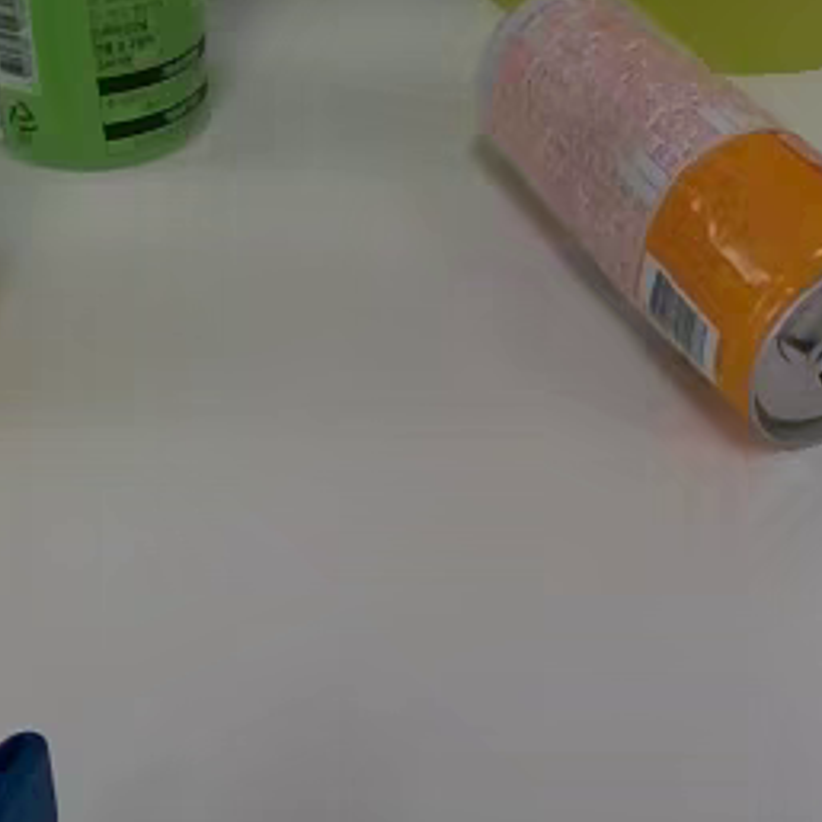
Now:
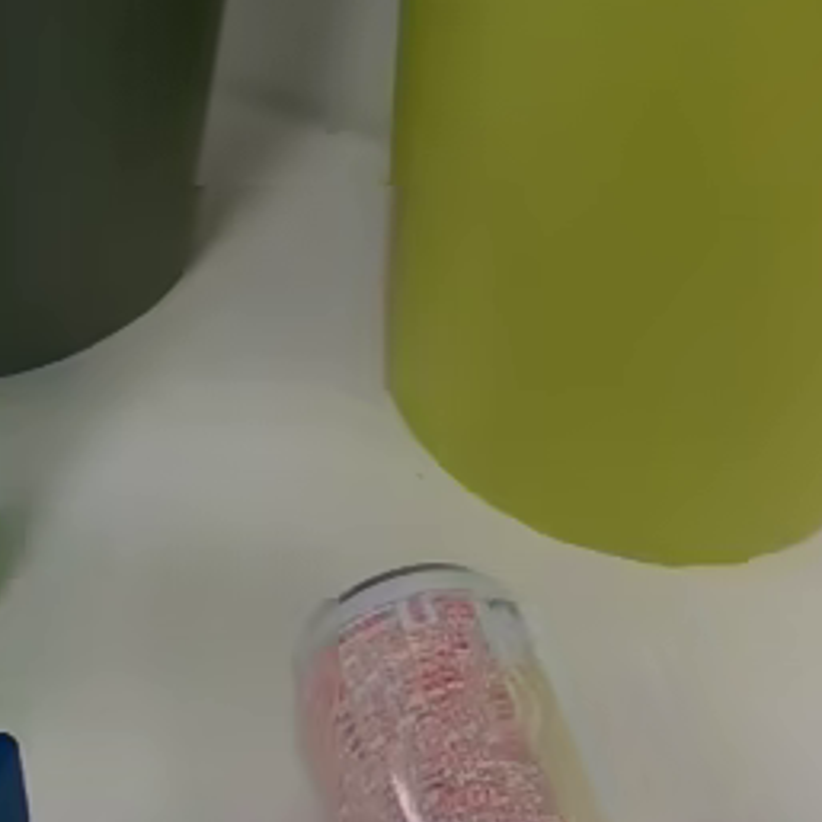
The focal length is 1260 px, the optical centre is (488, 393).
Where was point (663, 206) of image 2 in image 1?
out of view
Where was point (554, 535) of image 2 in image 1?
hidden
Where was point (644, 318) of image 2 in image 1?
out of view
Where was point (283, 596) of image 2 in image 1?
[439, 101]
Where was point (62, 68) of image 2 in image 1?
out of view
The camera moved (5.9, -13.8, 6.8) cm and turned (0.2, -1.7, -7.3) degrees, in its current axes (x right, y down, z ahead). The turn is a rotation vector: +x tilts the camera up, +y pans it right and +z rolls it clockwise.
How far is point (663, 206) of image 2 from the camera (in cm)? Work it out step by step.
In image 1: out of view, so can't triangulate
Estimated depth ≈ 26.8 cm
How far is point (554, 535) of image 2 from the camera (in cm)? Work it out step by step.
In image 1: hidden, so can't triangulate
Estimated depth ≈ 34.5 cm
